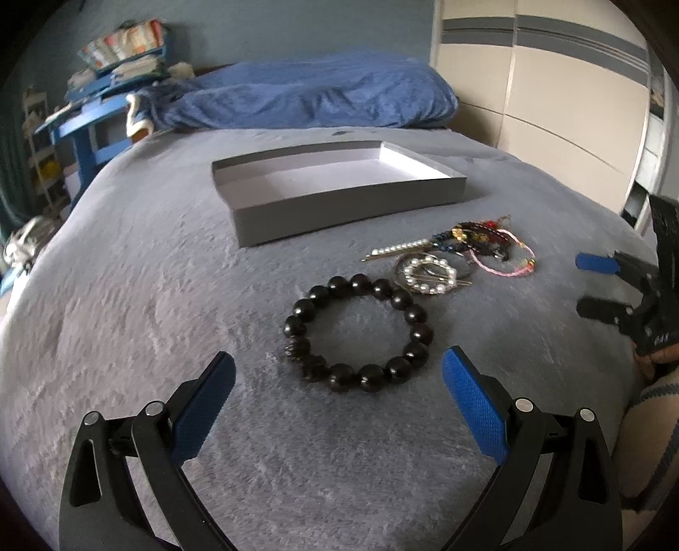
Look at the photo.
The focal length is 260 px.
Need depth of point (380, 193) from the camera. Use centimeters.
24 centimeters
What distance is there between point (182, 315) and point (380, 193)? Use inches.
8 inches
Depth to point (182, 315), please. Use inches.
6 inches
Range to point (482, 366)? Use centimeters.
13 centimeters
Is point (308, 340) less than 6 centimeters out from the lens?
no
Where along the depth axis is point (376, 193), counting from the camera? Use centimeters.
24 centimeters
